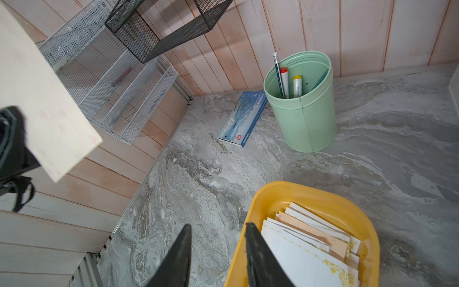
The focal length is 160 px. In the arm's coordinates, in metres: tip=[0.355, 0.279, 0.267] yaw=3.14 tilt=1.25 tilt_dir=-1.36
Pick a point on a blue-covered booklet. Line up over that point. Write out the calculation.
Blue-covered booklet: pixel (236, 129)
Going straight down, the gripper lands at: (304, 270)
Gap right in the image ≈ -0.092 m
Gap up in the image ≈ 0.327 m
Image right, in the arm's axes = (cos(yaw), sin(yaw)) = (cos(3.14), sin(3.14)) = (-1.000, 0.002)
Image up, in the arm's axes = (-sin(yaw), cos(yaw)) = (-0.002, -1.000)
Move = gap right * image right + gap up * image up = -0.092 * (-1.000, 0.002) + 0.327 * (-0.002, -1.000) = (0.091, -0.327) m
Target = tip + move = (0.355, 0.279) + (0.091, -0.327) = (0.446, -0.048) m
Distance to move = sqrt(0.091^2 + (-0.327)^2) = 0.339 m
Already lined up (within 0.02 m)? 0.339 >= 0.02, so no
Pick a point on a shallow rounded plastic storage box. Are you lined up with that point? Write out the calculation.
Shallow rounded plastic storage box: pixel (278, 193)
Going straight down, the gripper lands at: (304, 270)
Gap right in the image ≈ -0.008 m
Gap up in the image ≈ 0.108 m
Image right, in the arm's axes = (cos(yaw), sin(yaw)) = (cos(3.14), sin(3.14)) = (-1.000, 0.002)
Image up, in the arm's axes = (-sin(yaw), cos(yaw)) = (-0.002, -1.000)
Move = gap right * image right + gap up * image up = -0.008 * (-1.000, 0.002) + 0.108 * (-0.002, -1.000) = (0.008, -0.108) m
Target = tip + move = (0.355, 0.279) + (0.008, -0.108) = (0.363, 0.171) m
Distance to move = sqrt(0.008^2 + (-0.108)^2) = 0.108 m
Lined up (within 0.02 m)? 0.108 >= 0.02, so no
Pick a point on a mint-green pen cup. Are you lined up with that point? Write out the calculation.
Mint-green pen cup: pixel (305, 115)
Going straight down, the gripper lands at: (304, 270)
Gap right in the image ≈ 0.081 m
Gap up in the image ≈ 0.182 m
Image right, in the arm's axes = (cos(yaw), sin(yaw)) = (cos(3.14), sin(3.14)) = (-1.000, 0.002)
Image up, in the arm's axes = (-sin(yaw), cos(yaw)) = (-0.002, -1.000)
Move = gap right * image right + gap up * image up = 0.081 * (-1.000, 0.002) + 0.182 * (-0.002, -1.000) = (-0.081, -0.182) m
Target = tip + move = (0.355, 0.279) + (-0.081, -0.182) = (0.274, 0.097) m
Distance to move = sqrt((-0.081)^2 + (-0.182)^2) = 0.199 m
Lined up (within 0.02 m)? 0.199 >= 0.02, so no
